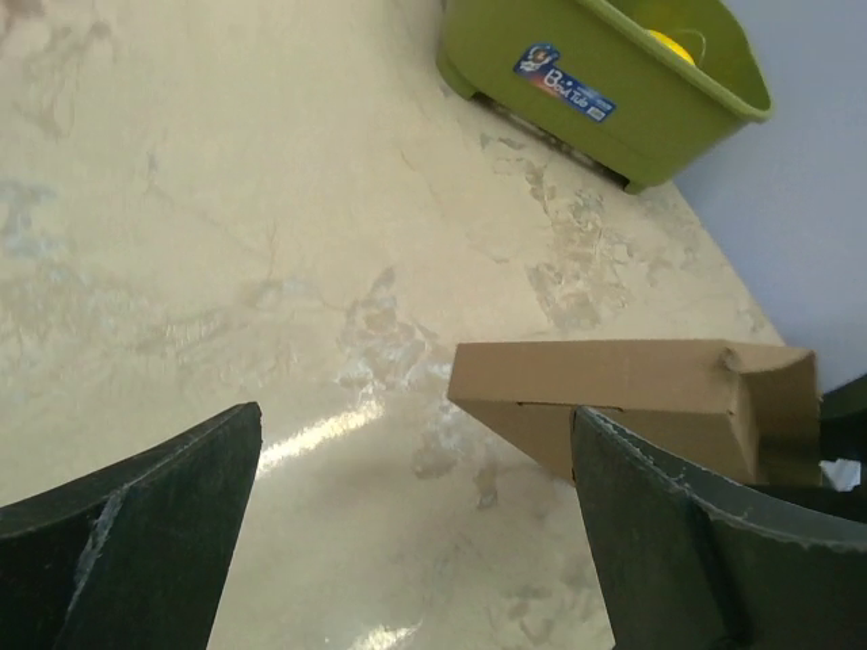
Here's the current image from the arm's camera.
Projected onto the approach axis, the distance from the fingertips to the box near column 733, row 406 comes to 2.7 cm.
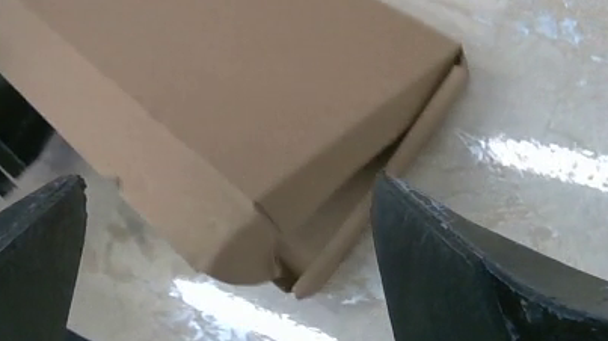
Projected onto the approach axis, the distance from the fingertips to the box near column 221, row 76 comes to 8.6 cm.
